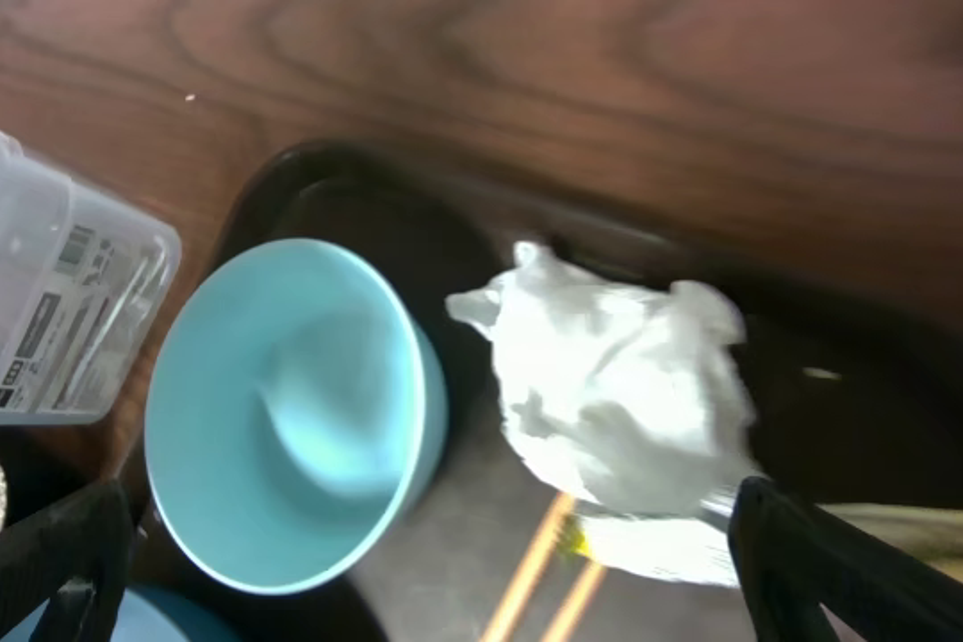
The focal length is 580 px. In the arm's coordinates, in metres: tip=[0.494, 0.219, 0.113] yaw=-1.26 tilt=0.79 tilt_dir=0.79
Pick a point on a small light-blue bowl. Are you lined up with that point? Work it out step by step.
Small light-blue bowl: pixel (296, 403)
Spot straight below the gripper: (559, 503)
Gap right in the picture ~ -0.119 m
Gap up in the picture ~ 0.036 m
Picture right, in the arm's axes = (cos(yaw), sin(yaw)) = (cos(-1.26), sin(-1.26)) = (0.306, -0.952)
Picture up, in the arm's axes = (-sin(yaw), cos(yaw)) = (0.952, 0.306)
Move = gap right * picture right + gap up * picture up = -0.119 * (0.306, -0.952) + 0.036 * (0.952, 0.306) = (-0.002, 0.124) m
Target = tip + move = (0.494, 0.219) + (-0.002, 0.124) = (0.492, 0.343) m
Length of the move = sqrt((-0.002)**2 + 0.124**2) = 0.124 m
Lined up (within 0.02 m)? 0.124 >= 0.02, so no
